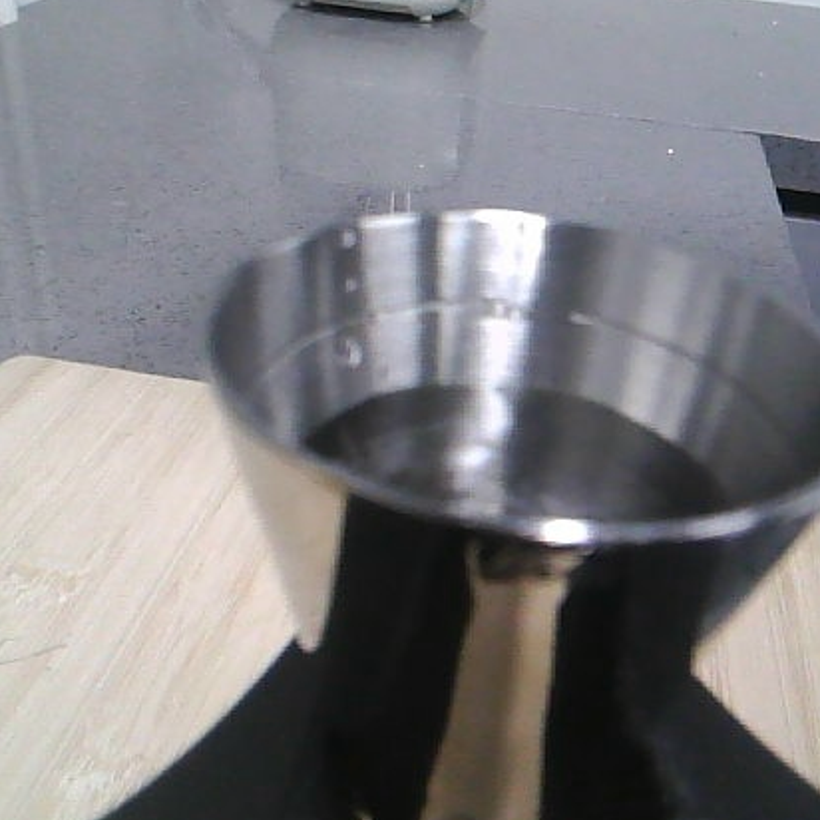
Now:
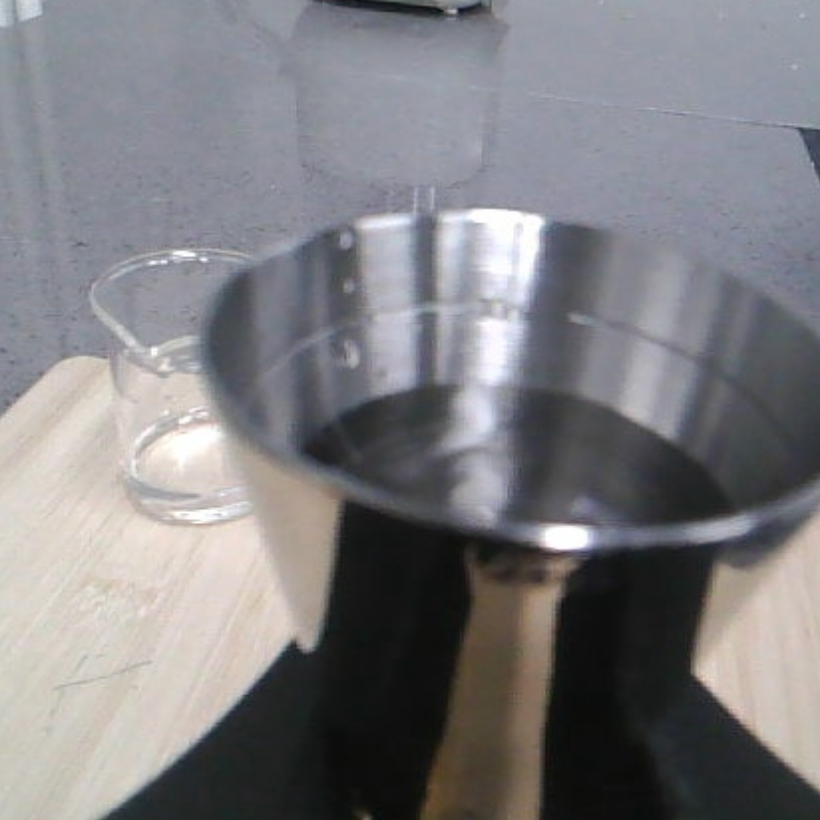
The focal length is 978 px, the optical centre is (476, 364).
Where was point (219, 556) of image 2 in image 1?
[142, 546]
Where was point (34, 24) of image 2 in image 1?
[10, 30]
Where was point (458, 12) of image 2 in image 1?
[433, 19]
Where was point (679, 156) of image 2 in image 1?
[638, 161]
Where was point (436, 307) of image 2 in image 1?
moved
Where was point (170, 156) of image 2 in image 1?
[134, 161]
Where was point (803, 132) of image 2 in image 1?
[763, 138]
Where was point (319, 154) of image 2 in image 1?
[282, 159]
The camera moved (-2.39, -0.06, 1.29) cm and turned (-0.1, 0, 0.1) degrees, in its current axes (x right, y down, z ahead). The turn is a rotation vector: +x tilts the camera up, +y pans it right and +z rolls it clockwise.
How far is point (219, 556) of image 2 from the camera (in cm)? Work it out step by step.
Same point in image 1: (142, 546)
Lens distortion: small
Without the rotation = (142, 546) rotated by (0.1, 0, -0.1) degrees = (142, 545)
Parallax in x = 142 − 219 = -77 px
Pixels from centre = 142 − 476 = -334 px
Depth = (focal length × move right − pixels from centre × move ahead) ÷ parallax = (978 × (-2.39) − (-334) × 1.29) ÷ (-77) = (-2337.42 − (-430.86)) ÷ (-77) = -1906.56 ÷ (-77) = 24.8 cm
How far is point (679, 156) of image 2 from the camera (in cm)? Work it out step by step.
Same point in image 1: (638, 161)
Lens distortion: small
Without the rotation = (638, 161) rotated by (0.1, 0, -0.1) degrees = (638, 159)
Parallax in x = 638 − 679 = -41 px
Pixels from centre = 638 − 476 = 162 px
Depth = (focal length × move right − pixels from centre × move ahead) ÷ parallax = (978 × (-2.39) − 162 × 1.29) ÷ (-41) = (-2337.42 − 208.98) ÷ (-41) = -2546.4 ÷ (-41) = 62.1 cm
